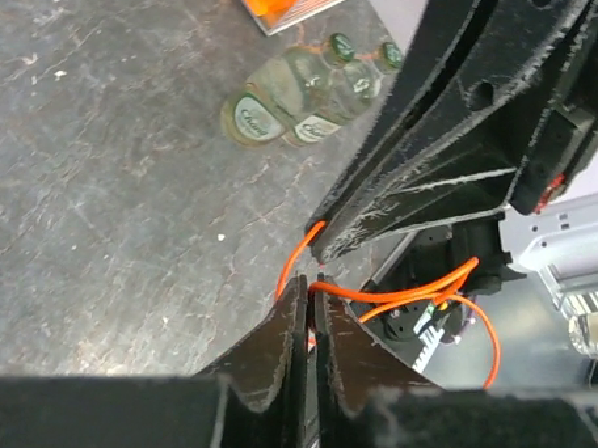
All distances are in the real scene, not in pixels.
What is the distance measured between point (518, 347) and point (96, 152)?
2.109ft

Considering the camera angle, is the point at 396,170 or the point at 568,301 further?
the point at 568,301

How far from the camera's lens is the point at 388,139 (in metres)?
0.173

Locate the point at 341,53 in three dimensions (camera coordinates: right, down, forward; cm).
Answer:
(3.6, -14.4, 43.0)

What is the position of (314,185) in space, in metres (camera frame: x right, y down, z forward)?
(0.018, -0.045, 0.602)

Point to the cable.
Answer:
(415, 292)

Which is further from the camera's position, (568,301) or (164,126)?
(568,301)

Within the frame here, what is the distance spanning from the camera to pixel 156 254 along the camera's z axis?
46.2 cm

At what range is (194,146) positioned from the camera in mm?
517

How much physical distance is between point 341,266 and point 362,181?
42.1cm

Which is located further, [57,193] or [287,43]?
[287,43]

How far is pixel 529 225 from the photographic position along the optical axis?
20.32 inches

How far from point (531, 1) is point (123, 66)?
0.434 meters

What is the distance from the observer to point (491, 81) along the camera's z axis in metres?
0.150

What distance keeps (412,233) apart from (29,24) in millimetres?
487

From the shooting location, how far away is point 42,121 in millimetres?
433

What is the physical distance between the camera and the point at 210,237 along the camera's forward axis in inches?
19.67

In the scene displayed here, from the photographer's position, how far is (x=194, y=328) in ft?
1.527
